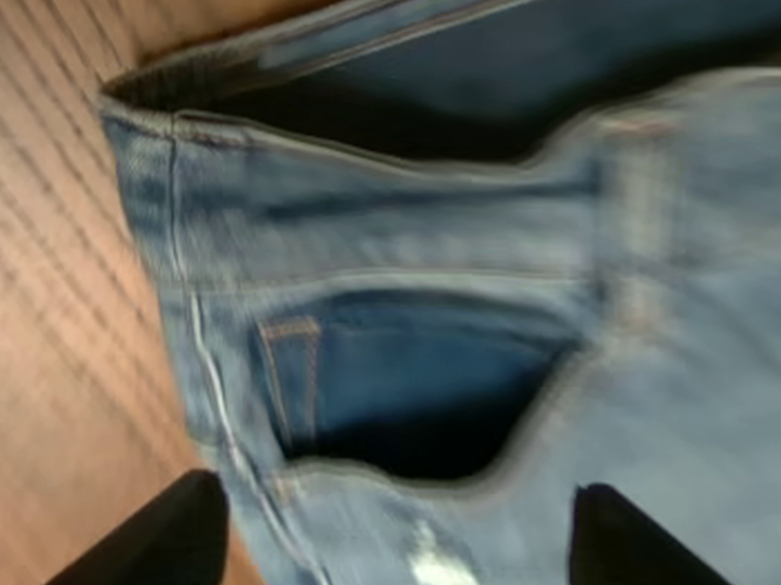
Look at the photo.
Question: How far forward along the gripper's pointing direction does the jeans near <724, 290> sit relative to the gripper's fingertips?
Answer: Roughly 3.6 inches ahead of the tips.

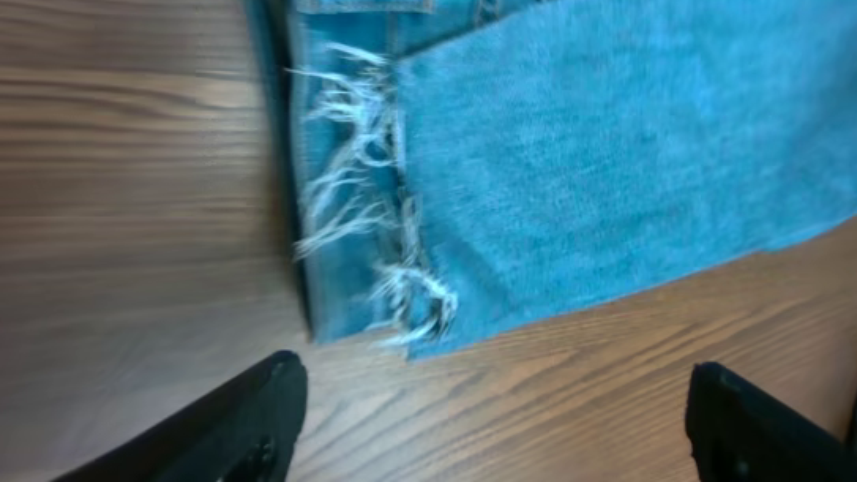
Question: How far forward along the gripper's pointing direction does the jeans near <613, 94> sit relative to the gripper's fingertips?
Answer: Roughly 7.3 inches ahead of the tips.

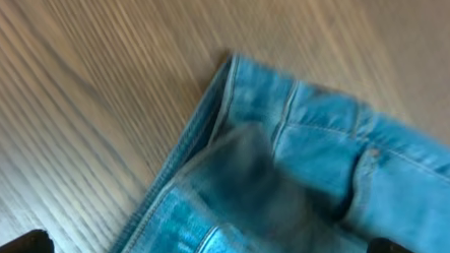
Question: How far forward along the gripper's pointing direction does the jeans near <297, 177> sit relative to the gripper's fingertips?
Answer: Roughly 4.2 inches ahead of the tips.

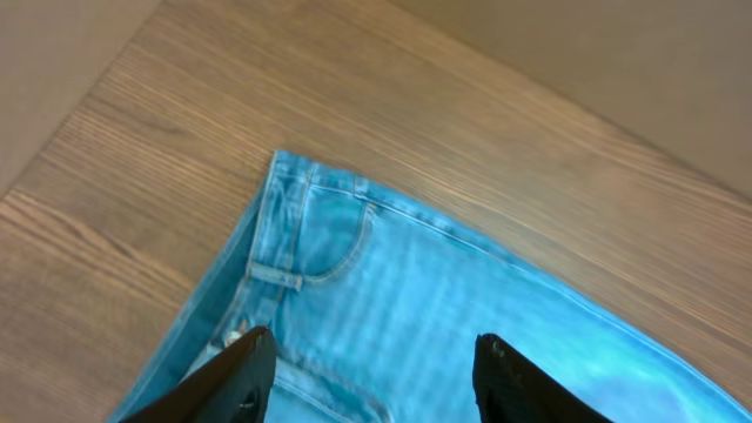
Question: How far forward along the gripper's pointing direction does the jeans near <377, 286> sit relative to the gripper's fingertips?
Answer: Roughly 9.2 inches ahead of the tips.

